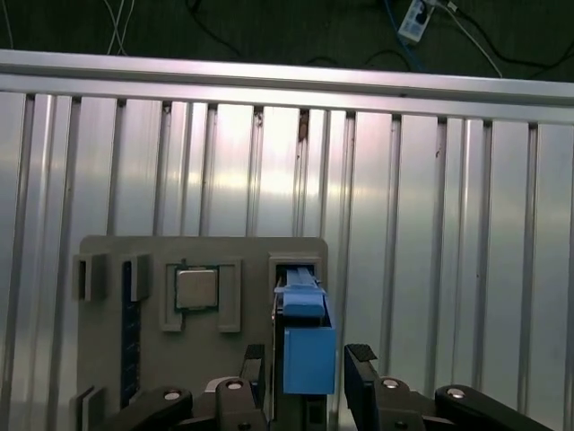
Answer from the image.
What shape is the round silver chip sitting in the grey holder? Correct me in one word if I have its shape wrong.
Square
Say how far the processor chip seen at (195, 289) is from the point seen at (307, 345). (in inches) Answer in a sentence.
Between the processor chip seen at (195, 289) and the point seen at (307, 345), the distance is 6.5 in.
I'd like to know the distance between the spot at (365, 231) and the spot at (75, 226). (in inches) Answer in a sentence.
The actual distance between the spot at (365, 231) and the spot at (75, 226) is close to 9.8 in.
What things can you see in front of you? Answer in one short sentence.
I see a grey holder with a square metal-topped chip, a blue block, dark gripper fingers, a grooved metal table, and some cables in the background.
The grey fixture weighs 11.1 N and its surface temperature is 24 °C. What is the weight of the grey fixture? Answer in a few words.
11.1 N
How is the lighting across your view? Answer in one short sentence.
The metal surface is brightly lit with shiny reflections, while the area beyond its edge is dark.
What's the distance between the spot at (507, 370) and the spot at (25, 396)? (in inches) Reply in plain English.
Straight-line distance, the spot at (507, 370) to the spot at (25, 396): 16.2 in.
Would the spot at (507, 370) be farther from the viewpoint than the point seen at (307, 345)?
Yes.
